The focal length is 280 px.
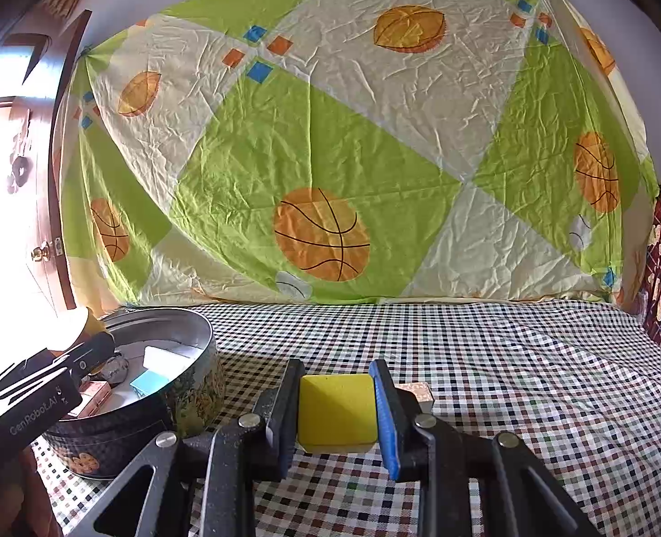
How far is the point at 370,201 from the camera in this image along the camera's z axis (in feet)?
1.39

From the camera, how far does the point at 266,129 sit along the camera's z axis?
41.5cm

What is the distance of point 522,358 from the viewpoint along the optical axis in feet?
0.89

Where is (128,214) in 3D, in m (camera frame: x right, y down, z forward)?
(-0.449, -0.133, 0.499)

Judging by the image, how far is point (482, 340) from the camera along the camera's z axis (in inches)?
12.90

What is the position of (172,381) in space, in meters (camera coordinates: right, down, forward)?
(-0.125, 0.085, 0.180)

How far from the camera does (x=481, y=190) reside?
0.39 metres

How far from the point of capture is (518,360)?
0.27 metres

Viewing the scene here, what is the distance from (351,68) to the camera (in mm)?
372

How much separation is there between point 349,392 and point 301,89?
45.6cm

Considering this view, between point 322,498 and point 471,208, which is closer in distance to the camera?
point 322,498

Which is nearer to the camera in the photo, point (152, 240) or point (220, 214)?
point (220, 214)

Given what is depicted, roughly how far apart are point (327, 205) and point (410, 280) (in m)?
0.18

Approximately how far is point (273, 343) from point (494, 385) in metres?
0.29

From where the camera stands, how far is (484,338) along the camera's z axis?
0.33 m

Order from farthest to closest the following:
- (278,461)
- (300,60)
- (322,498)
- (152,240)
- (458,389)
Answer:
(152,240) → (300,60) → (458,389) → (322,498) → (278,461)

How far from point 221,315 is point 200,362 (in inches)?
11.12

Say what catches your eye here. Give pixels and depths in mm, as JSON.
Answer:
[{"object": "yellow block", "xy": [336, 412], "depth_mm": 89}, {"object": "checkered table", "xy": [513, 369], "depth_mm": 256}]
